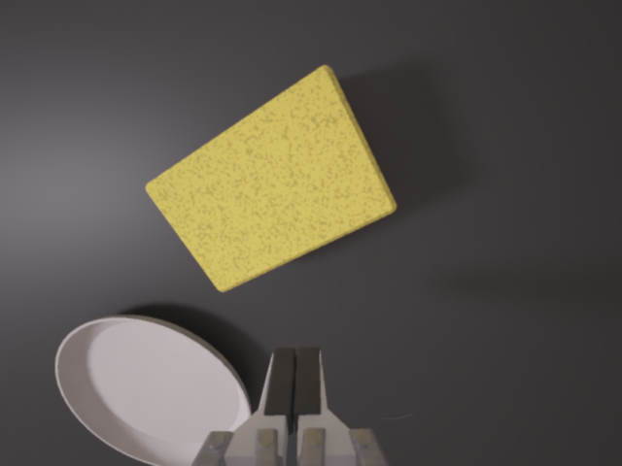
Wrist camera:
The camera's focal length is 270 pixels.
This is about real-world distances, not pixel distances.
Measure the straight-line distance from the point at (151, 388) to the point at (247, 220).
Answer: 18.9 cm
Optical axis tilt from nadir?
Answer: 21°
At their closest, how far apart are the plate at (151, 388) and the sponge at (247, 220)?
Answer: 5.9 cm
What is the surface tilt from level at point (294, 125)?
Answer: 0°
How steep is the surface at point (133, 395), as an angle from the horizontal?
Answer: 0°
